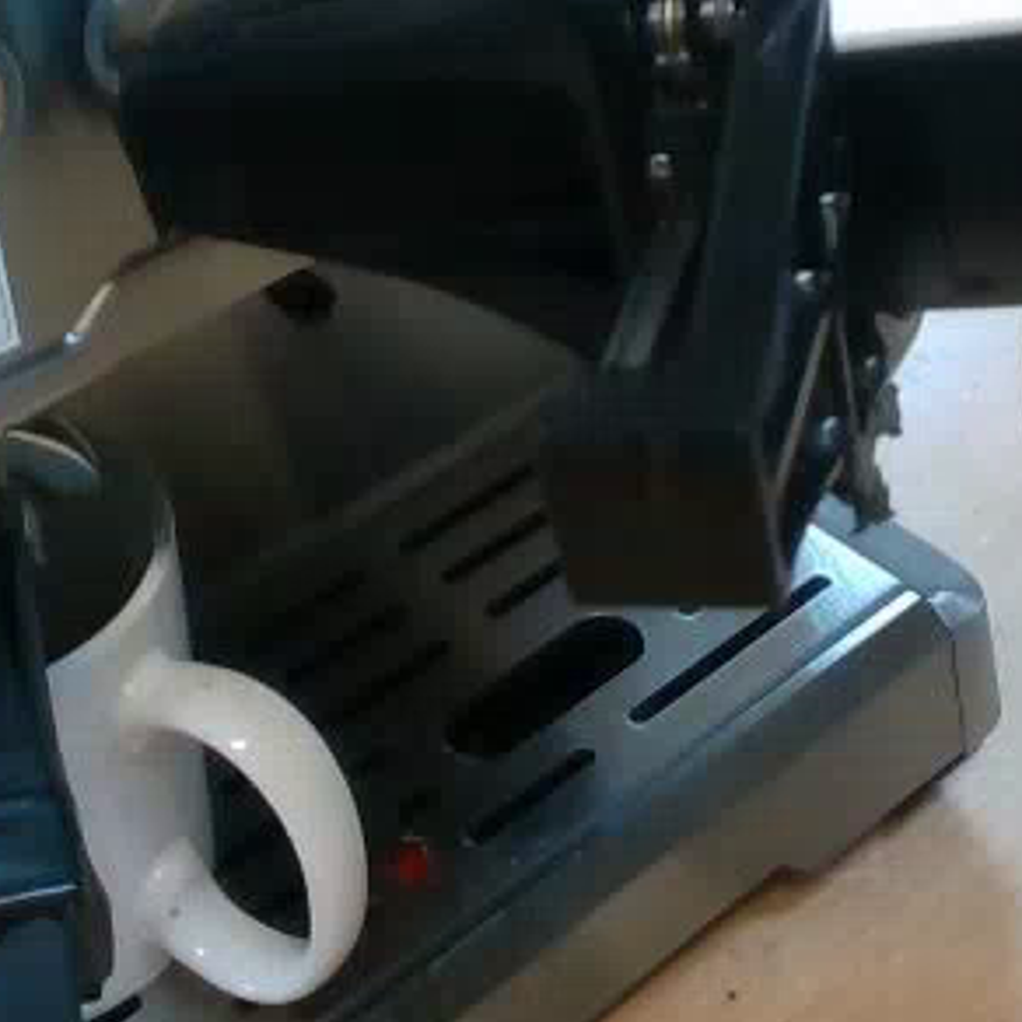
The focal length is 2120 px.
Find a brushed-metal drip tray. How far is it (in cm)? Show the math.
Position in the image: (575, 775)
Edges: (284, 555), (615, 998)
Span in pixels = √((615 − 284)² + (998 − 555)²) = 553 px
Physical span ≈ 13.0 cm
Depth = focal length × physical span / span in pixels = 2120 × 13.0 / 553 = 49.8 cm
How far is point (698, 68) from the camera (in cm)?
21.9
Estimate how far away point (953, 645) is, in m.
0.497
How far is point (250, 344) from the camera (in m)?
0.467
